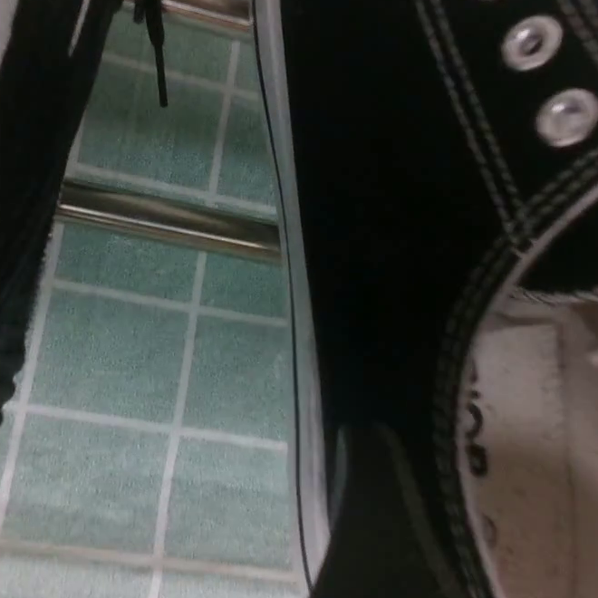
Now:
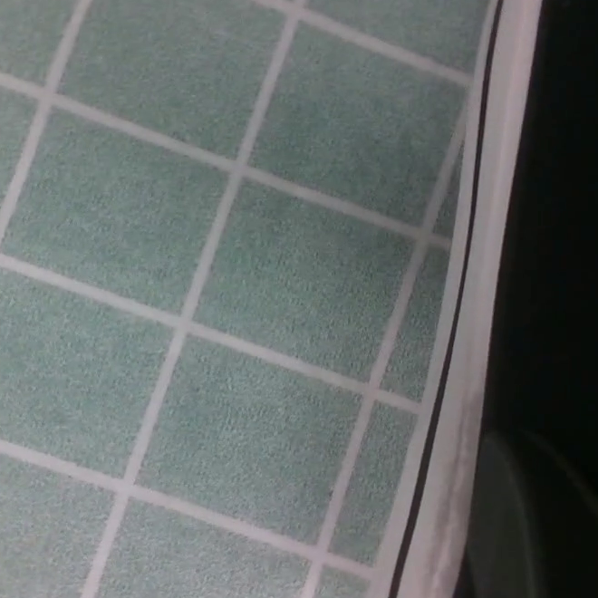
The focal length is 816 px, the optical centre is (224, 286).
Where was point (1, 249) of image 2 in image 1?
out of view
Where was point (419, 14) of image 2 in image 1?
out of view
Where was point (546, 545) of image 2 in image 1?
on the gripper
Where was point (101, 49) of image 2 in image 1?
out of view
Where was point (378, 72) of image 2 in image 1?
out of view
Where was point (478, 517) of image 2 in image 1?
on the gripper
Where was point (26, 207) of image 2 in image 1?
out of view
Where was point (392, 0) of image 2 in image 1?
out of view
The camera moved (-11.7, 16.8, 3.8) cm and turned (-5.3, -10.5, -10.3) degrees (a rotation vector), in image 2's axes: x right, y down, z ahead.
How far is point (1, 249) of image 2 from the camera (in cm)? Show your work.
Same point in image 1: out of view, so can't triangulate
Depth by eye ≈ 19.1 cm
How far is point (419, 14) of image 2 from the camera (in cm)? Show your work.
Same point in image 1: out of view, so can't triangulate
Depth by eye ≈ 20.5 cm
